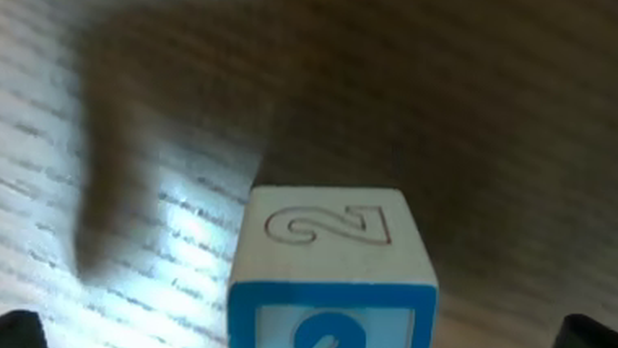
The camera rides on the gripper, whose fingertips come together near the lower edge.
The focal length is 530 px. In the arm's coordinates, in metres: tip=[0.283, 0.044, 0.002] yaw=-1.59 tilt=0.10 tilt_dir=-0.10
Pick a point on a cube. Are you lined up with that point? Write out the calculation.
Cube: at (334, 283)
Going straight down, the gripper lands at: (287, 342)
Offset right in the picture ≈ 0.007 m
Offset up in the picture ≈ 0.022 m
Picture right, in the arm's axes = (cos(yaw), sin(yaw)) = (cos(-1.59), sin(-1.59)) = (-0.019, -1.000)
Picture up, in the arm's axes = (-sin(yaw), cos(yaw)) = (1.000, -0.019)
Move = offset right × picture right + offset up × picture up = 0.007 × (-0.019, -1.000) + 0.022 × (1.000, -0.019) = (0.022, -0.007) m
Target = tip + move = (0.283, 0.044) + (0.022, -0.007) = (0.305, 0.037) m
Distance to move = √(0.022² + (-0.007)²) = 0.023 m
Lined up (within 0.02 m)? 0.023 ≥ 0.02, so no
